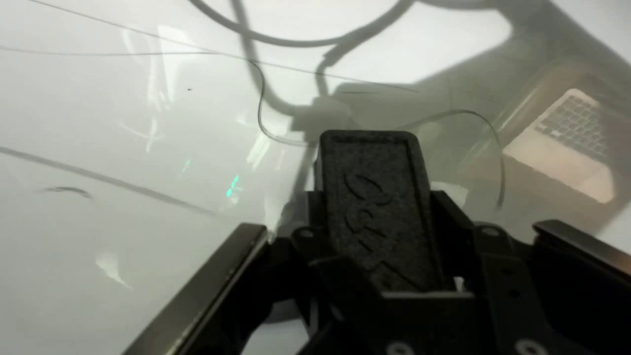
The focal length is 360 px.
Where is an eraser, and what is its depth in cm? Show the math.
Position in the image: (374, 197)
Opposite edges: (327, 225), (429, 200)
Size in pixels = √((429 - 327)² + (225 - 200)²) = 105 px
True size ≈ 4.6 cm
Depth = focal length × true size / size in pixels = 360 × 4.6 / 105 = 15.8 cm
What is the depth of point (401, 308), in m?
0.088
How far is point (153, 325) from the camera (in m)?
0.083
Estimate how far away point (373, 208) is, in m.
0.151
